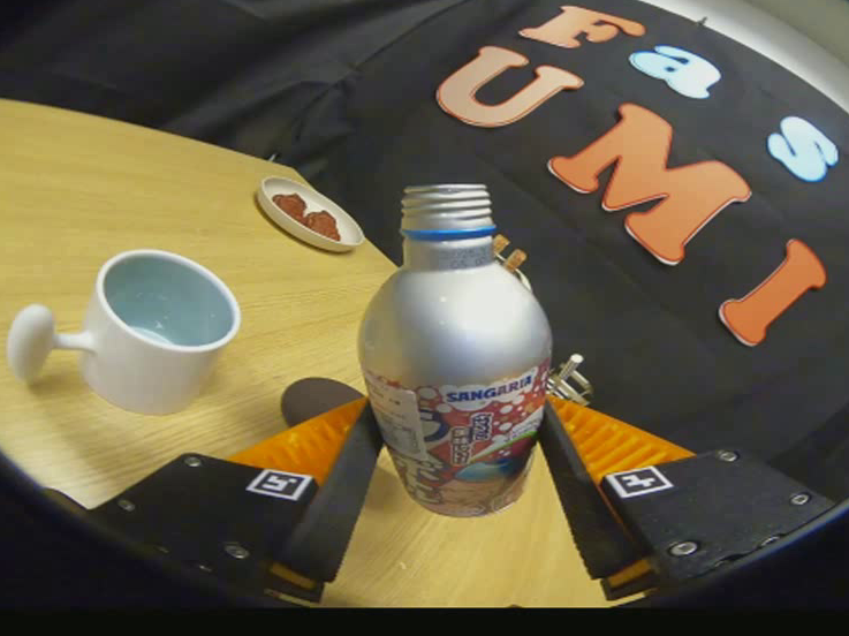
- Width of the bottle greater than 1 inch?
- Yes.
- Work out how far the bottle is from the camera's viewpoint.
- 4.0 inches.
